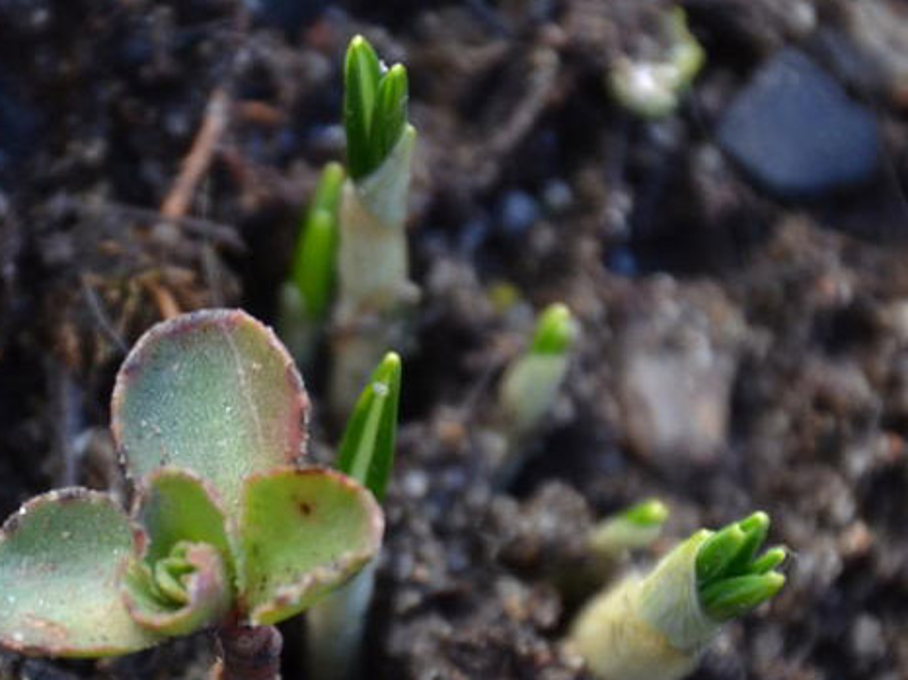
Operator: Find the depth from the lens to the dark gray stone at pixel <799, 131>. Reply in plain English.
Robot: It's roughly 28.0 cm from the lens.
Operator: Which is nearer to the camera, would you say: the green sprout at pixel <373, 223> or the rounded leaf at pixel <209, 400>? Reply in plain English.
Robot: The rounded leaf is closer to the camera.
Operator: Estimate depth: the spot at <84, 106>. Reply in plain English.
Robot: About 25.7 cm from the camera.
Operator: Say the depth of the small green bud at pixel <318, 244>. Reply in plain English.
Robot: Depth: 24.8 cm.
